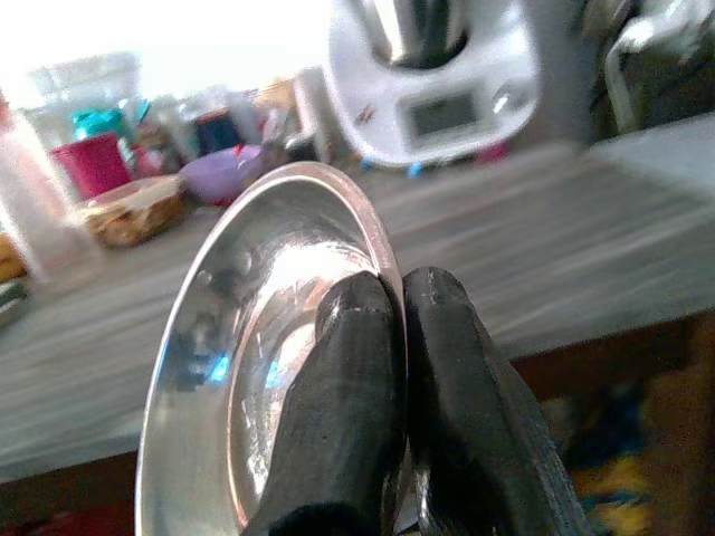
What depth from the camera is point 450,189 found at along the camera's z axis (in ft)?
1.701

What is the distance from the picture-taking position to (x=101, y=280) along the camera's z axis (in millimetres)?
555

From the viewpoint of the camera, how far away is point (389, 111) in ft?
2.016

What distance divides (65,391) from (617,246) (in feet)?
1.372

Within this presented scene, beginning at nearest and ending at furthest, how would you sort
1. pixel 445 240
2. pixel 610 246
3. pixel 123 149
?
1. pixel 610 246
2. pixel 445 240
3. pixel 123 149

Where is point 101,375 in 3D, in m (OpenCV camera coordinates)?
(-0.196, 0.087, 0.345)

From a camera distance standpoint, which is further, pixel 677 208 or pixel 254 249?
pixel 677 208

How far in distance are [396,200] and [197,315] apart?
375 mm

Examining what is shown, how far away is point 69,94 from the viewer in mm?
839

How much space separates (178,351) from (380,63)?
568 mm

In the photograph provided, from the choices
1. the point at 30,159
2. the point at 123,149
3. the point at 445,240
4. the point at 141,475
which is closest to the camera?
the point at 141,475

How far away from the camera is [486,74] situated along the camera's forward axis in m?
0.600

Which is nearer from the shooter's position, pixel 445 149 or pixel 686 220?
pixel 686 220

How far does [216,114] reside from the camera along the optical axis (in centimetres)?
81.5

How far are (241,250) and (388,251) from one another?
0.327 feet

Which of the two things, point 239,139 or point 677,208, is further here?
point 239,139

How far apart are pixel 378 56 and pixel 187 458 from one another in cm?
60.8

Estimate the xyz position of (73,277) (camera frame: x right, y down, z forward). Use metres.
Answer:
(-0.357, 0.019, 0.567)

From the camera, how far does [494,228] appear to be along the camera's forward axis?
0.396 m

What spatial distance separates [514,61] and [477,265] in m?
0.387

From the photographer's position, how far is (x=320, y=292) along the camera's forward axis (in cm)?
16.4

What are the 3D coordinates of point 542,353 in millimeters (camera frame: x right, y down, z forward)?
(109, 53, 261)

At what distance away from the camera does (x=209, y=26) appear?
801 mm
